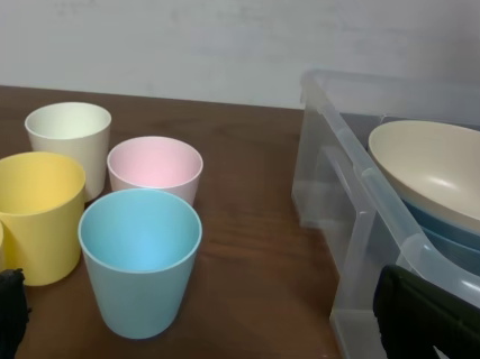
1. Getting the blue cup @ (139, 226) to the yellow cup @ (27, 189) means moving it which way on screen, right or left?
left
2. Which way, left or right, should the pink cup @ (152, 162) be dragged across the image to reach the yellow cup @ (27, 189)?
left
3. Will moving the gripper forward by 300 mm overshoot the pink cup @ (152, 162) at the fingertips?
yes
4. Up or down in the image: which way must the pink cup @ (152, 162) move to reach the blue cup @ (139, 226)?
down
